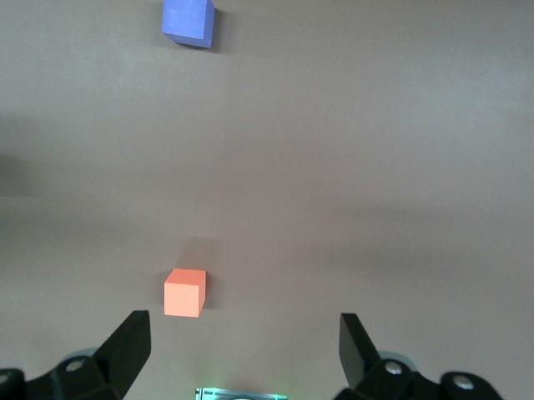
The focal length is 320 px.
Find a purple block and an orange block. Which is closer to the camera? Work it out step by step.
Purple block: pixel (188, 21), depth ≈ 45.0 cm
Orange block: pixel (185, 293), depth ≈ 55.8 cm
Compare the depths: 45.0 < 55.8
Closer to the camera: purple block
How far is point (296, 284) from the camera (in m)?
0.615
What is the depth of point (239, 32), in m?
0.510
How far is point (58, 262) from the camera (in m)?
0.607
